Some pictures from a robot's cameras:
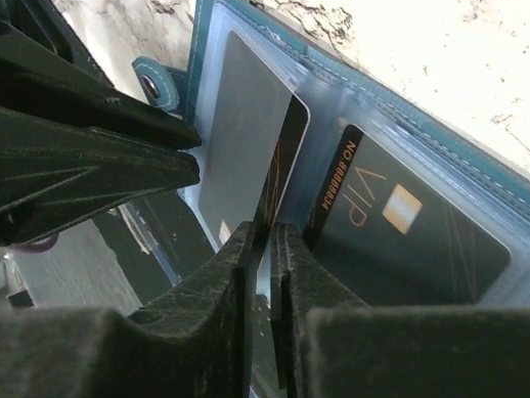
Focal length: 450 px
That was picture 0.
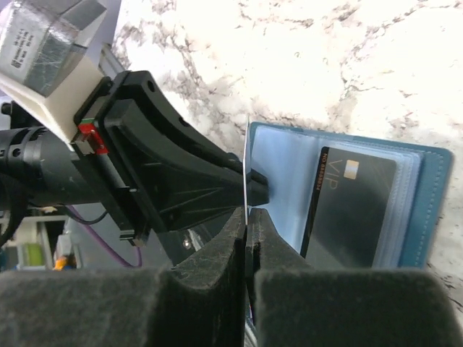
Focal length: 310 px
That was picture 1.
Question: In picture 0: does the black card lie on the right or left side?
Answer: Right.

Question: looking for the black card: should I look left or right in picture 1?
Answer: Right.

